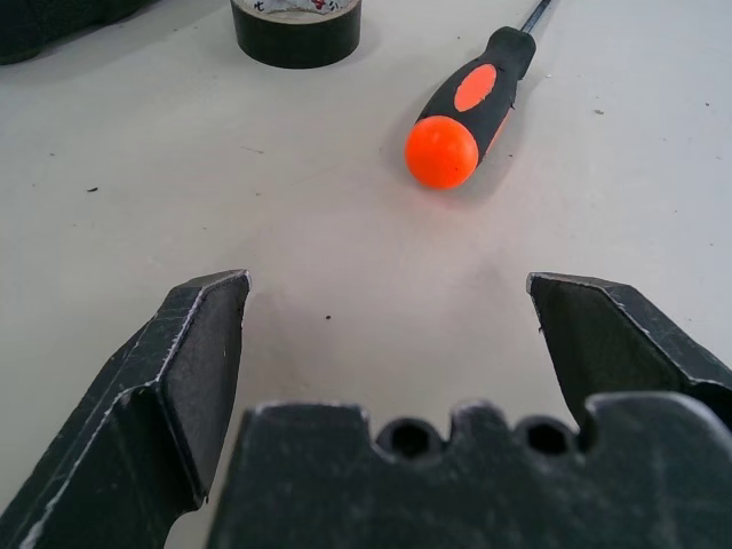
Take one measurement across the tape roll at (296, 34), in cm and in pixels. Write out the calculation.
Real size: about 5.2 cm
Edges: (236, 34), (359, 34)
Size in the image = 359 - 236 = 123 px
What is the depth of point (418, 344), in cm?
11.9
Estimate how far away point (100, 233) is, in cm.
13.3
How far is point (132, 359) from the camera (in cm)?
6.2
